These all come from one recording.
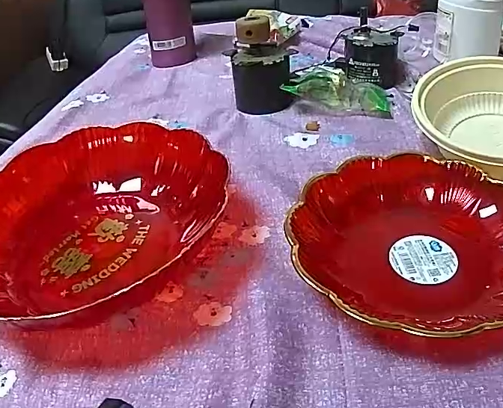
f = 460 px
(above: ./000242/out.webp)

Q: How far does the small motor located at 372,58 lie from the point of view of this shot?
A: The small motor located at 372,58 sits about 18.0 inches away.
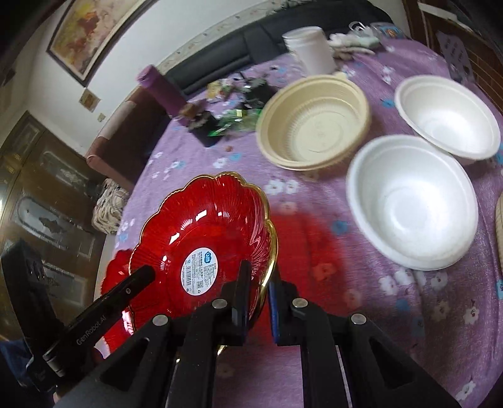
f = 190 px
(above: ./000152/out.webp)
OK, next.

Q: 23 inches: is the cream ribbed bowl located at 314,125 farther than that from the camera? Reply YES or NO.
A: NO
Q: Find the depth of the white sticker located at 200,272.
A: Approximately 6.0 inches.
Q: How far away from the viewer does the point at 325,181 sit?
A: It's roughly 8.2 inches from the lens.
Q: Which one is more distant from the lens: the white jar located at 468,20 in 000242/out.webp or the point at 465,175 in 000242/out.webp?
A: The white jar located at 468,20 in 000242/out.webp is more distant.
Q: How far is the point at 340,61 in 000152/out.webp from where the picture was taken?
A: About 11.9 inches from the camera.
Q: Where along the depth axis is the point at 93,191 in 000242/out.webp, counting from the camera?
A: Approximately 13.7 inches.
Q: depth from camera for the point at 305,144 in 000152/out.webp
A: Roughly 9.5 inches.
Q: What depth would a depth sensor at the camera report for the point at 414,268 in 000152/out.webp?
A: Roughly 3.8 inches from the viewpoint.
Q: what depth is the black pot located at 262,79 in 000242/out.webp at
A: Roughly 16.9 inches from the viewpoint.
